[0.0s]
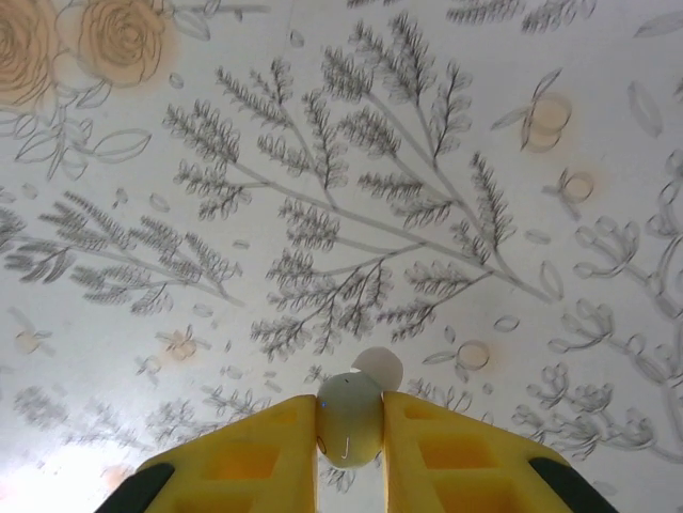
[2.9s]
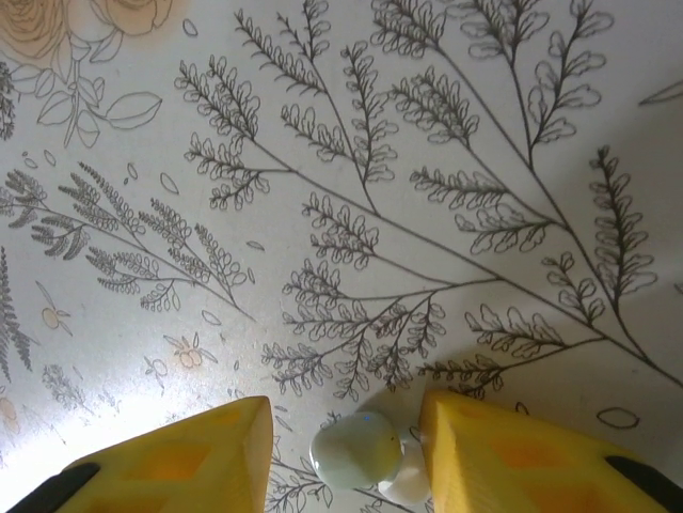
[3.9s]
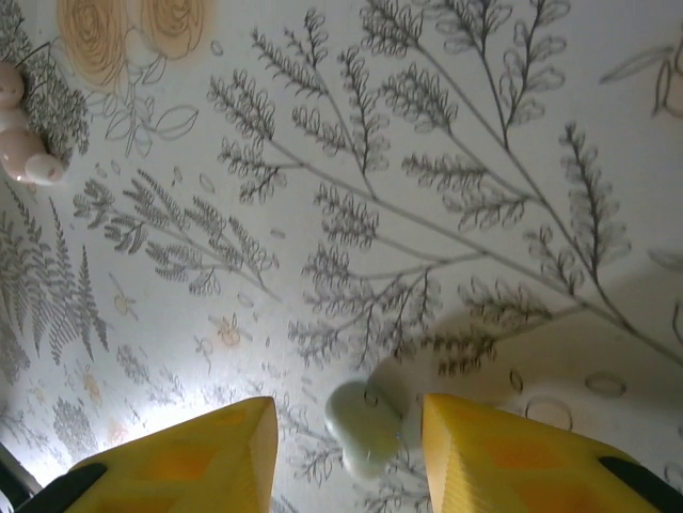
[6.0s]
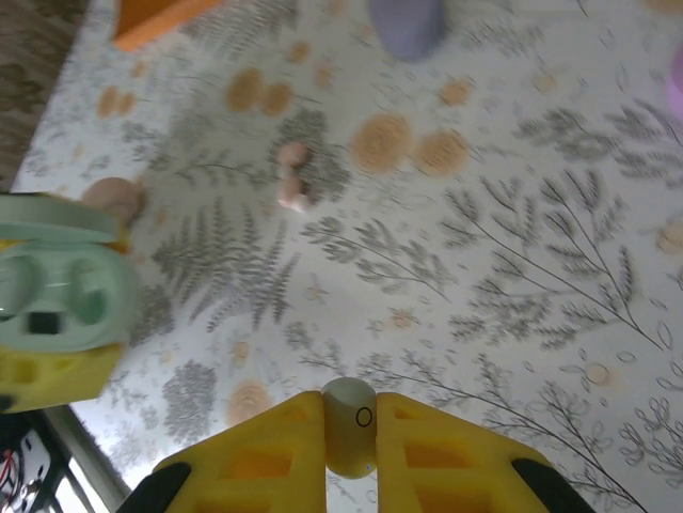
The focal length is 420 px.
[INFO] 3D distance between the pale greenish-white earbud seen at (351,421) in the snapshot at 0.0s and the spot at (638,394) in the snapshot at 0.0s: 8.9 cm
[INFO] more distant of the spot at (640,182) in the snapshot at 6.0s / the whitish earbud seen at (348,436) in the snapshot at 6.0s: The spot at (640,182) in the snapshot at 6.0s
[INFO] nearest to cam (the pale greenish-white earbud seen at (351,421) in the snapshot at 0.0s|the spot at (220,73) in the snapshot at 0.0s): The pale greenish-white earbud seen at (351,421) in the snapshot at 0.0s
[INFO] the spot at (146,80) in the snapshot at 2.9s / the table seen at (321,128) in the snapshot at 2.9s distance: 5.0 cm
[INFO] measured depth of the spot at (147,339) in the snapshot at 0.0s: 14.4 cm
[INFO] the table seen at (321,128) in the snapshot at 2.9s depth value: 8.6 cm
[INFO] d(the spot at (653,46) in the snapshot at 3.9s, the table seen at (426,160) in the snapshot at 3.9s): 4.0 cm
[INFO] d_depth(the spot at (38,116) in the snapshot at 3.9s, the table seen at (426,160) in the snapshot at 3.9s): 8.1 cm
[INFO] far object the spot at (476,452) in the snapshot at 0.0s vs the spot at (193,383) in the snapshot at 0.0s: The spot at (193,383) in the snapshot at 0.0s
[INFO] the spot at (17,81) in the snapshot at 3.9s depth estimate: 16.1 cm
